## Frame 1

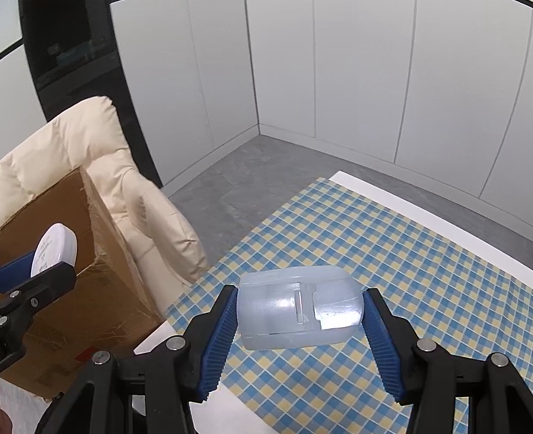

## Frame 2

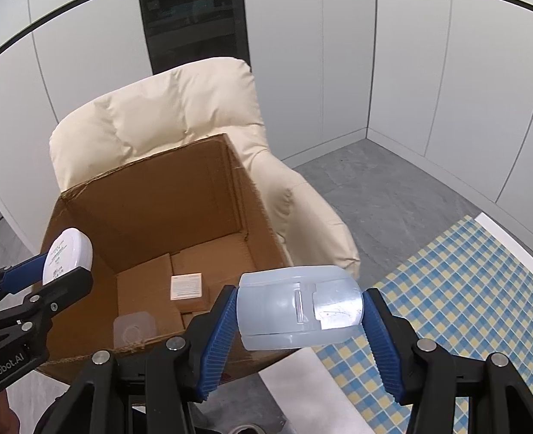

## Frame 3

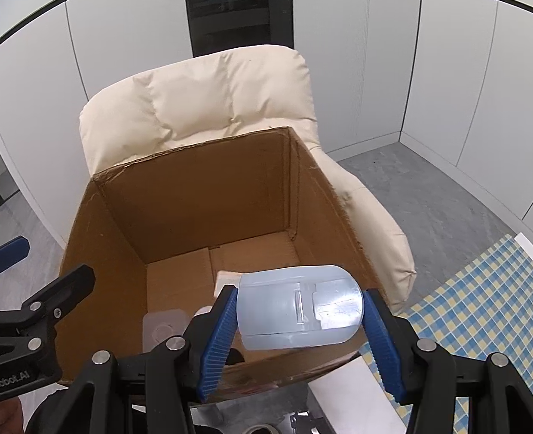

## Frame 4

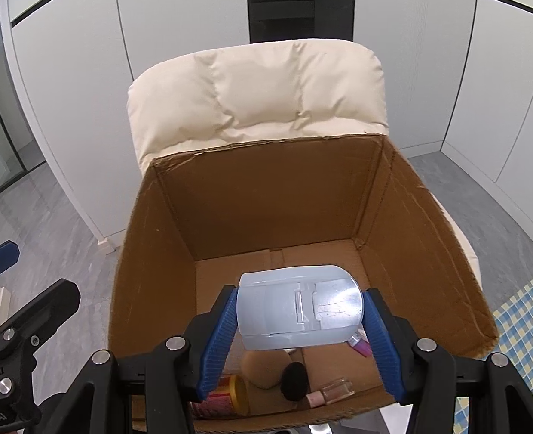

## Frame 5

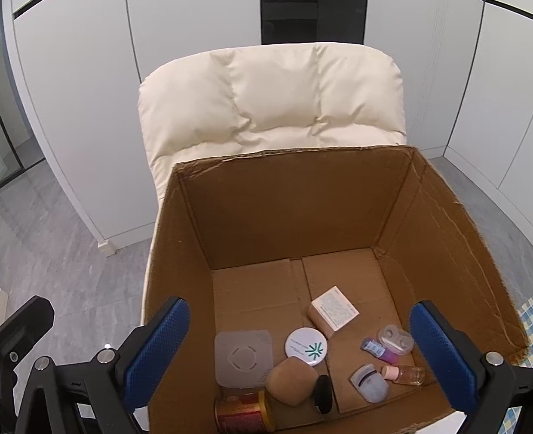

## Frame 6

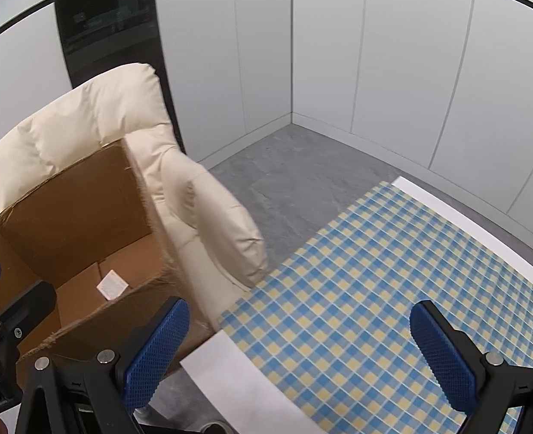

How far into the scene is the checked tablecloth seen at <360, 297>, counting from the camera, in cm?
34.4
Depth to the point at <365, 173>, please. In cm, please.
123.8
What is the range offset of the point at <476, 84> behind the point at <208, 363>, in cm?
40.0
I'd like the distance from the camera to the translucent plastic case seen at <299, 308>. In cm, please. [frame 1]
10.9
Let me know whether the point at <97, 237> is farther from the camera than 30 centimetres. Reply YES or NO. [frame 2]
YES
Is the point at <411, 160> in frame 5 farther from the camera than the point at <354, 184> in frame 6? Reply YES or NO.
NO
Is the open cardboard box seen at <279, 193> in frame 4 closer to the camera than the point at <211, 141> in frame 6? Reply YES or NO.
YES
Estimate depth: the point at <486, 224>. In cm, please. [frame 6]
94.7
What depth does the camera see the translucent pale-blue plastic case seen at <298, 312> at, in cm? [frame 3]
11.0
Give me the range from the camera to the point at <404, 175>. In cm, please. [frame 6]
121.1
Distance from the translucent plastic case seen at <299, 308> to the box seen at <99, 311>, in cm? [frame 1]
29.0
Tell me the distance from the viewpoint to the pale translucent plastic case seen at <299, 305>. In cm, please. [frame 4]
11.3
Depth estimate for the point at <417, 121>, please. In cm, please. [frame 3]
126.5
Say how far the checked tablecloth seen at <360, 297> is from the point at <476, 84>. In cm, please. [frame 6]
100.8
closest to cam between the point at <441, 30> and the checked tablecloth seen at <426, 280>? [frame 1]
checked tablecloth seen at <426, 280>
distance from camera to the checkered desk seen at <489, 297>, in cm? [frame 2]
30.3
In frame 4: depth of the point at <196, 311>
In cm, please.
38.5
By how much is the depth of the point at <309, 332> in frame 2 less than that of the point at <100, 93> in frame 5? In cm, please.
50.4
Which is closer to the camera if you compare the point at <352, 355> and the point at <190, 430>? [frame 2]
point at <190, 430>
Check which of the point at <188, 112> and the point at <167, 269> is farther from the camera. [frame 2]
point at <188, 112>
